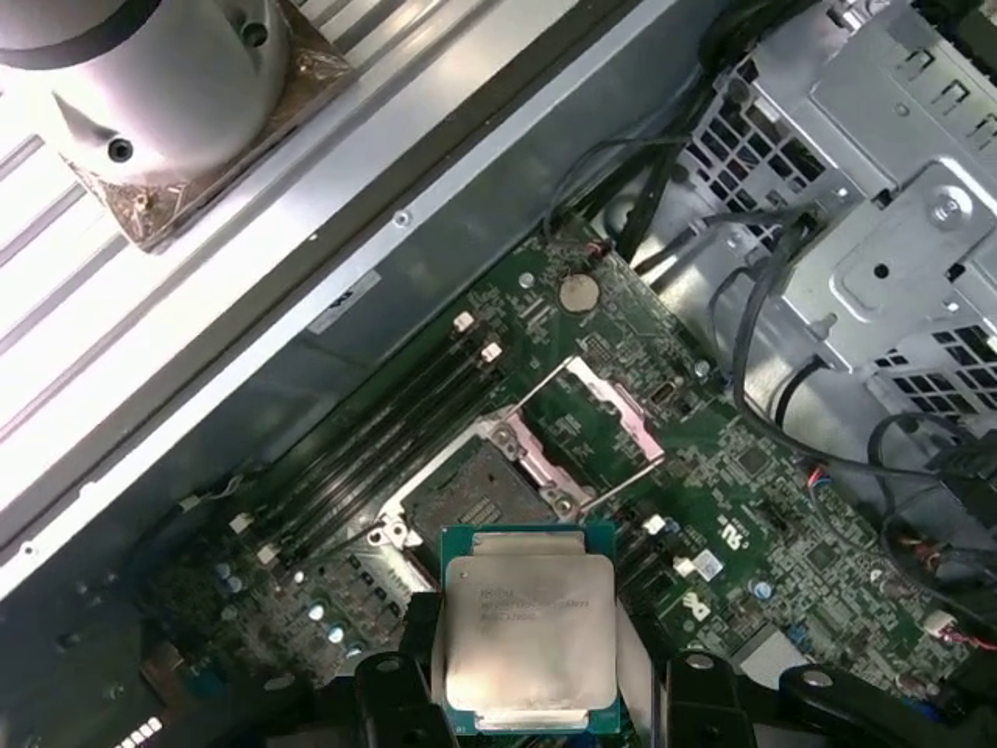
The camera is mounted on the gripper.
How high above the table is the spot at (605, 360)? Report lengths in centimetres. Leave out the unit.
1.6
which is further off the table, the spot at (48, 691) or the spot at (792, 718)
spot at (792, 718)
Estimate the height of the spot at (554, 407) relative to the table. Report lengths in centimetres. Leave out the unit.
1.7
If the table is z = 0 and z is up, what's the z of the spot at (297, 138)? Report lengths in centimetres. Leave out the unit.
0.0
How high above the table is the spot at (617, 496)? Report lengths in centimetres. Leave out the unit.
1.6
